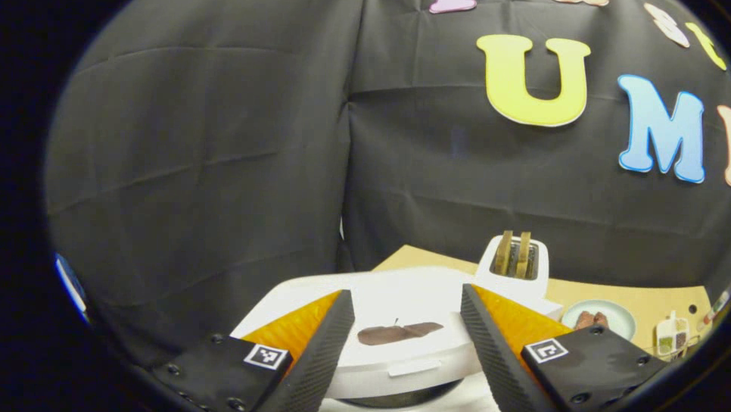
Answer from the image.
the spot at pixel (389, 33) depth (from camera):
72.8 centimeters
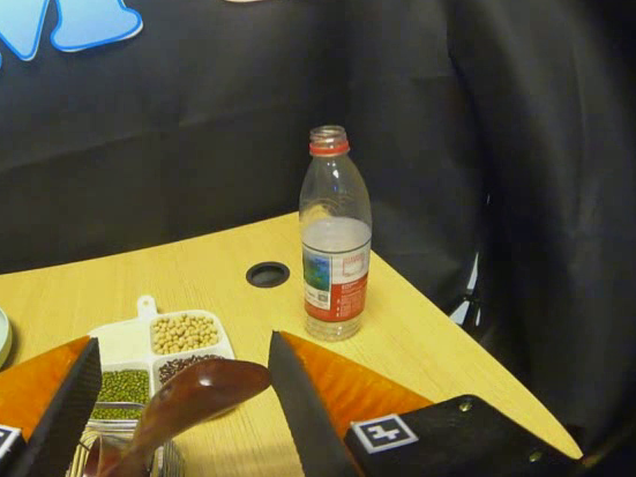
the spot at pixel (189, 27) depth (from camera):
41.7 centimeters
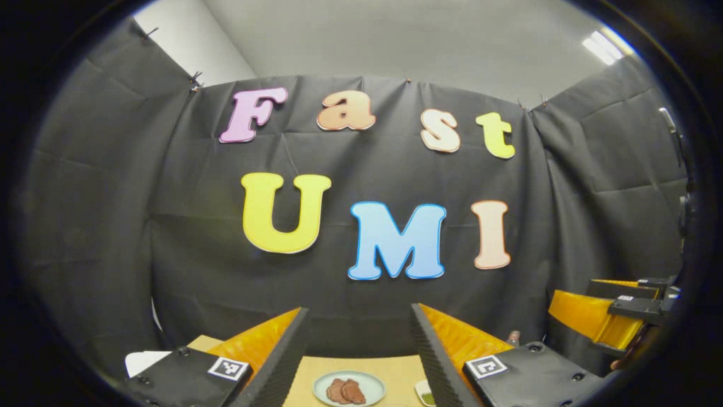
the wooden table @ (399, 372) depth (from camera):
59.5 centimeters
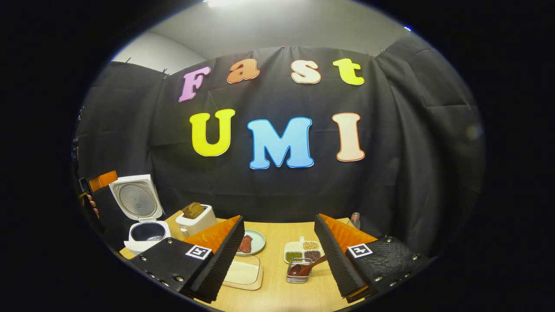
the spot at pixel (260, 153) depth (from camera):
70.5 centimeters
